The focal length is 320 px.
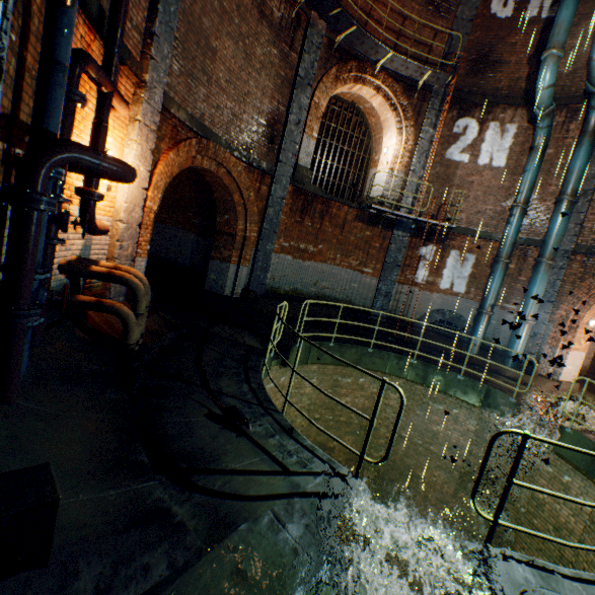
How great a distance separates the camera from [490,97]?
12.2m

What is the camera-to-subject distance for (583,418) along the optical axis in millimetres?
9101

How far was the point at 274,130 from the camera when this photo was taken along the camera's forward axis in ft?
35.0

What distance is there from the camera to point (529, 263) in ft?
38.2

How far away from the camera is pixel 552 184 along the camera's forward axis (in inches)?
445

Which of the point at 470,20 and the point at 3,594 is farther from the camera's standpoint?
the point at 470,20

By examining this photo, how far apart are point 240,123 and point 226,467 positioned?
933cm

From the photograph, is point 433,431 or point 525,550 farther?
point 433,431

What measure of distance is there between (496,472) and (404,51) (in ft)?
48.4

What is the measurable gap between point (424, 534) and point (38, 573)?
1202cm

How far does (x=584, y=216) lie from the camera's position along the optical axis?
34.6ft

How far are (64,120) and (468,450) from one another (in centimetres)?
1199

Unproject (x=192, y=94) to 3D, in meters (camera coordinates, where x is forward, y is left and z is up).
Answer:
(7.83, 2.51, 4.84)

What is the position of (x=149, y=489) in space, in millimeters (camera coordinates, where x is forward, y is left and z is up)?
(2813, 1265, -1641)

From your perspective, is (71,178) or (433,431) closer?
(71,178)

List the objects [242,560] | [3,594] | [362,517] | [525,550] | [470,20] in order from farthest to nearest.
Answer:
[470,20]
[525,550]
[362,517]
[242,560]
[3,594]

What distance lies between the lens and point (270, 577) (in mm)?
2482

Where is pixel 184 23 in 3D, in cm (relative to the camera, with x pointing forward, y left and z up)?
(701, 240, 585)

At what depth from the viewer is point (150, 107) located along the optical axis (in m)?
6.34

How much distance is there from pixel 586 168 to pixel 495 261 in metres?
3.94

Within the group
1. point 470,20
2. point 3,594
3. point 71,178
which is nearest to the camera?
point 3,594

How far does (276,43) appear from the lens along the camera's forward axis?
9.84 metres

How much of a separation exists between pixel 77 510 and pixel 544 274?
528 inches
